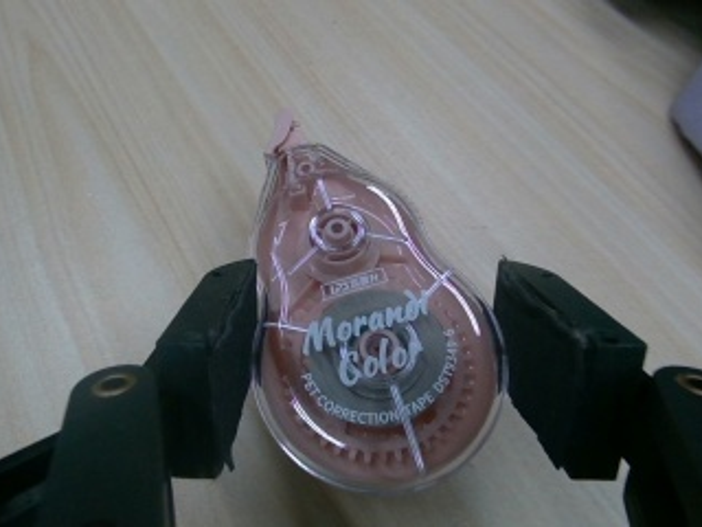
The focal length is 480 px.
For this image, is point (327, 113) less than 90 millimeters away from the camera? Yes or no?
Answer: No
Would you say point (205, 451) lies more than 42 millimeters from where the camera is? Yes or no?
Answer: Yes
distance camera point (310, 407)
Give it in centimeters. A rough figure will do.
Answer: 8 centimeters
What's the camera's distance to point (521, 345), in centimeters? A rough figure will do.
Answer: 9 centimeters
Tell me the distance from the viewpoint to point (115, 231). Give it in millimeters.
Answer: 141 millimeters
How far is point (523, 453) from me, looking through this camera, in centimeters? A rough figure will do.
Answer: 12 centimeters
